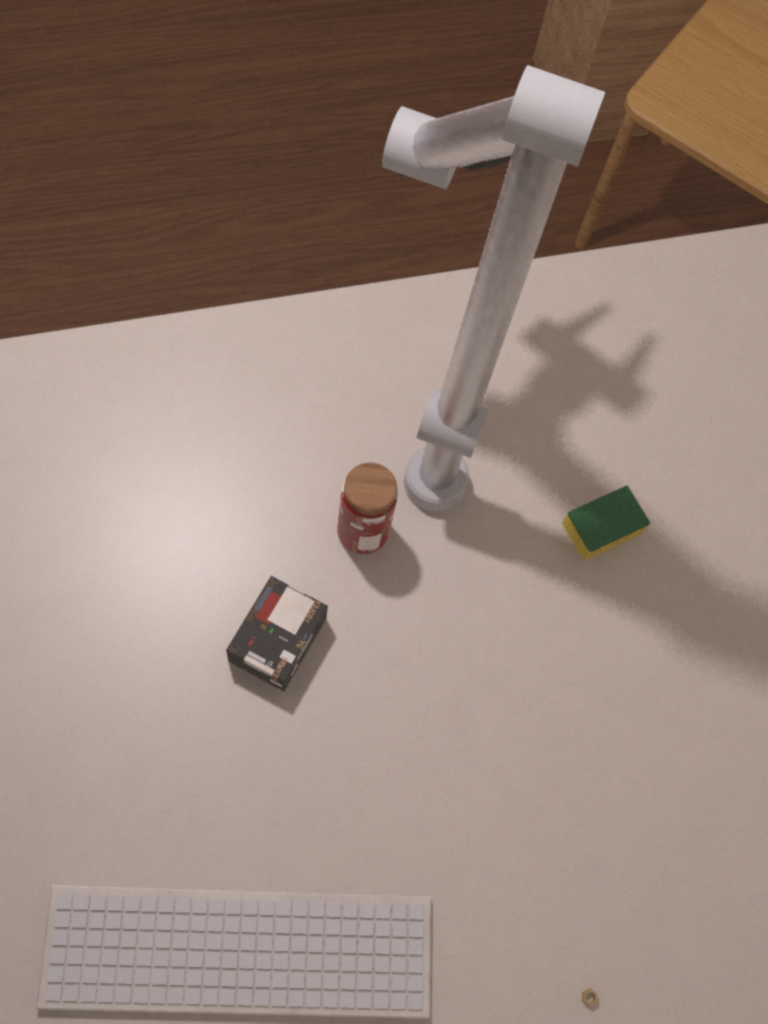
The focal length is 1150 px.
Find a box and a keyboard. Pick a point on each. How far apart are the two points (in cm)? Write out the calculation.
Box: pixel (277, 633), depth ≈ 139.3 cm
Keyboard: pixel (236, 952), depth ≈ 129.8 cm
Difference in the image plane ≈ 35.1 cm
Depth difference = 139.3 - 129.8 = 9.5 cm
Straight-line distance = √(difference in the image plane² + depth difference²) = √(35.1² + 9.5²) = 36.4 cm
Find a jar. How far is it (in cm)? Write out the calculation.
Position in the image: (367, 508)
Opposite edges: (340, 505), (394, 511)
Span in the image = √((394 - 340)² + (511 - 505)²) = 54 px
Real span ≈ 6.5 cm
Depth = focal length · real span / span in the image = 1150 · 6.5 / 54 = 138.4 cm
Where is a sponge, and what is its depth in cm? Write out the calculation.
Position in the image: (605, 522)
Opposite edges: (571, 538), (640, 506)
Span in the image = √((640 - 571)² + (538 - 506)²) = 76 px
Real span ≈ 10.0 cm
Depth = focal length · real span / span in the image = 1150 · 10.0 / 76 = 151.3 cm
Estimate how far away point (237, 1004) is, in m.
1.275
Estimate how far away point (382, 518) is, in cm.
138.8
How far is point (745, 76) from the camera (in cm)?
224.1
